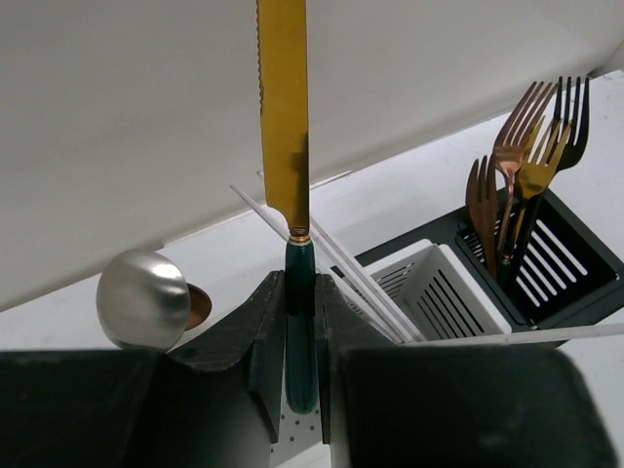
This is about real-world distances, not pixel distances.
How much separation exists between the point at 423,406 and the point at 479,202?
247 millimetres

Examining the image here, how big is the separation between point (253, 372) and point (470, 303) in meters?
0.21

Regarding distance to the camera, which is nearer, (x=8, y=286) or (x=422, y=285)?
(x=422, y=285)

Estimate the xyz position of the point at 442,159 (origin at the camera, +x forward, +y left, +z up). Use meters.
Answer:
(0.457, -0.153, 0.096)

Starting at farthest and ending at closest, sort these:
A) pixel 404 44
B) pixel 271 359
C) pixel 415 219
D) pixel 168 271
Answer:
pixel 415 219
pixel 404 44
pixel 168 271
pixel 271 359

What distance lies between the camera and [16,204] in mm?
281

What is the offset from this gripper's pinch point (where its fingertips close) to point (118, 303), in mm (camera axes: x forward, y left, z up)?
(24, 84, -13)

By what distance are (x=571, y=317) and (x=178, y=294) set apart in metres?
0.23

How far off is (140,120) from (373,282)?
0.661 feet

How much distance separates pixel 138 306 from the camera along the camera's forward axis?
0.17 metres

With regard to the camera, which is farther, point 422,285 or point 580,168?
point 580,168

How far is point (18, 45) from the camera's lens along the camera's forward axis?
0.670 feet

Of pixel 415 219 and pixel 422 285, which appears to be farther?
pixel 415 219

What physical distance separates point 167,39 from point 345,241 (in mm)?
243

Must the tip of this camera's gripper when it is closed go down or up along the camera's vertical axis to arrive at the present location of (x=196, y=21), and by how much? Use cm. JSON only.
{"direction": "up", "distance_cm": 15.3}

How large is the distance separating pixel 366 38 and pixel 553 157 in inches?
6.74

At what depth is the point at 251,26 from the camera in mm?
256

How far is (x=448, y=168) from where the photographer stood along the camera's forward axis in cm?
45.1

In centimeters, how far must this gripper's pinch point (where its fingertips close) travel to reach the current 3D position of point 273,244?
25.4

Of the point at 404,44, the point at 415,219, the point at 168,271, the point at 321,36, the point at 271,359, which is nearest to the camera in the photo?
the point at 271,359

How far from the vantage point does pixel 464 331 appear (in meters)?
0.27

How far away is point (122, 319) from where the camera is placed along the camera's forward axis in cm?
17.4

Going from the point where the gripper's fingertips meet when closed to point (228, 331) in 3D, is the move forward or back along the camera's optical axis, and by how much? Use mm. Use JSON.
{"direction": "back", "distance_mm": 61}

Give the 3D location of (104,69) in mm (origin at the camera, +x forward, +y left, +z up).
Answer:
(234, 130, 105)

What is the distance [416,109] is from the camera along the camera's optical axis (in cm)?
42.8

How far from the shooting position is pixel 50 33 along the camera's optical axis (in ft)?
0.68

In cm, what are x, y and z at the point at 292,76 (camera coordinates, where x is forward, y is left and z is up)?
(11.6, 0.7, 5.0)
